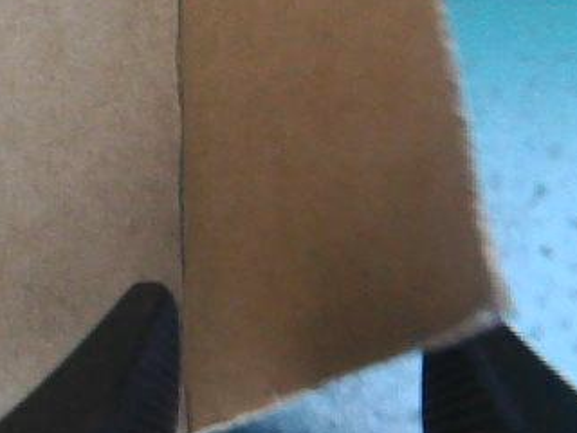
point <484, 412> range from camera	9.4 cm.
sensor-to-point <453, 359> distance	10.5 cm.
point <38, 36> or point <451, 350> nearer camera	Point <451, 350>.
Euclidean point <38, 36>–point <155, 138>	3.1 cm.
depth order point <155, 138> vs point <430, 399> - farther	Point <155, 138>.
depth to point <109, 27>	18.3 cm.
